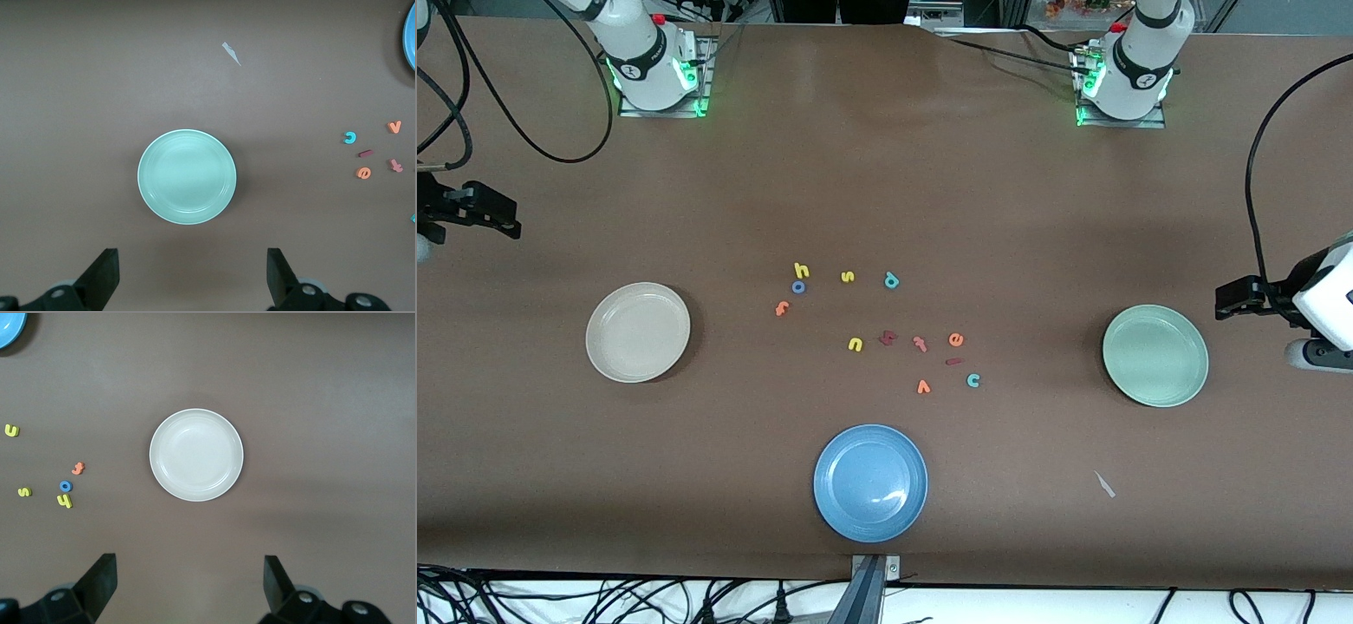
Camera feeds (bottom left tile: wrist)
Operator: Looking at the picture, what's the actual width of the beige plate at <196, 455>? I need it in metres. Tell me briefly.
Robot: The width across the beige plate at <196, 455> works out to 0.202 m.
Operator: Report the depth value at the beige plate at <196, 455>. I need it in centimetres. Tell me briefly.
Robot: The distance from the camera to the beige plate at <196, 455> is 55.4 cm.
